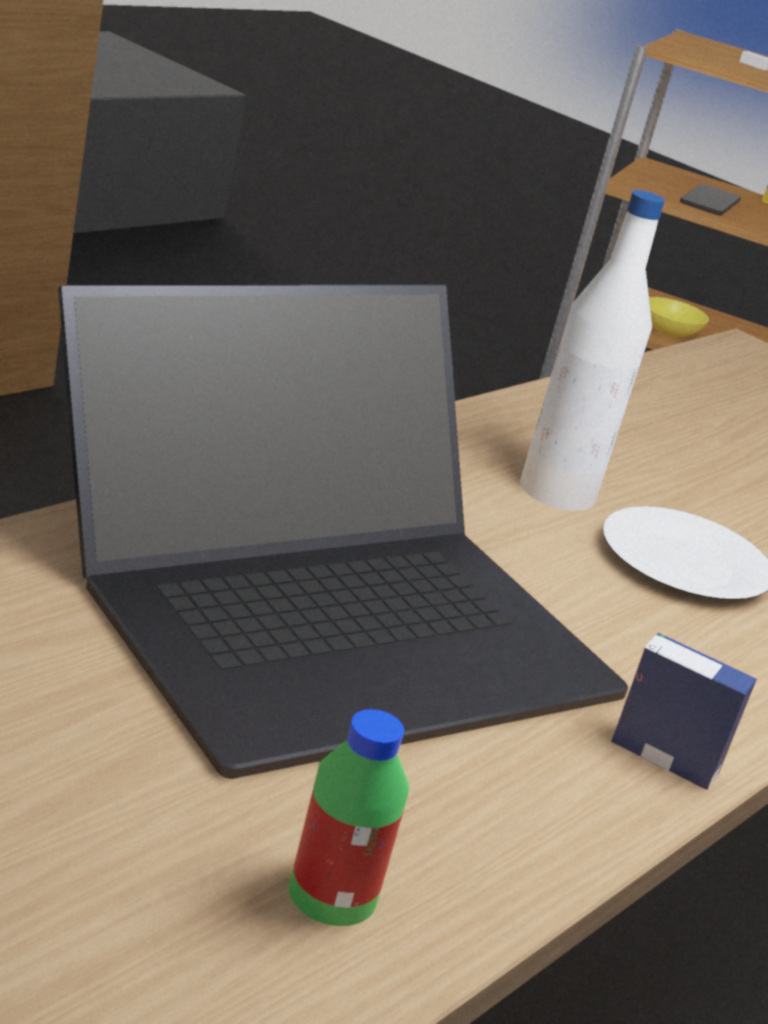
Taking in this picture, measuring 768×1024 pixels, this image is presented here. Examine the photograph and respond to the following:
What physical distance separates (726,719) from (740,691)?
0.025 meters

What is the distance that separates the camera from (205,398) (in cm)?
120.3

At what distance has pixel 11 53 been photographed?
8.376 ft

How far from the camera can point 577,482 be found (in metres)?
1.443

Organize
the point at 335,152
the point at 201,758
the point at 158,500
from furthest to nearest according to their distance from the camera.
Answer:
the point at 335,152 → the point at 158,500 → the point at 201,758

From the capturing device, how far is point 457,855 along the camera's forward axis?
974 millimetres

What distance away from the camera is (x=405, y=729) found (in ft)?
3.485

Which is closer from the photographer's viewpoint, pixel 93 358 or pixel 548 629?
pixel 93 358

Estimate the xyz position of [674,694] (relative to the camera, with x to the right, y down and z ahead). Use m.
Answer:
(0.207, 0.130, 1.087)

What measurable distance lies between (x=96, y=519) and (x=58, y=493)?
150.6 cm

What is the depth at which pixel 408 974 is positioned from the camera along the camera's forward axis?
0.873m

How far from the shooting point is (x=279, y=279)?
3.803 meters

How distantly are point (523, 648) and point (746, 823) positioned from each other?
45.49 inches

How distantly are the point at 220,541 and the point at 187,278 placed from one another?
2.550 meters

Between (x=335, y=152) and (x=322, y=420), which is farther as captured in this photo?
(x=335, y=152)

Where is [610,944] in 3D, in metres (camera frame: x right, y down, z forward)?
(0.286, 0.545, 1.921)

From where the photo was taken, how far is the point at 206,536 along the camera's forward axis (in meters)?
1.201
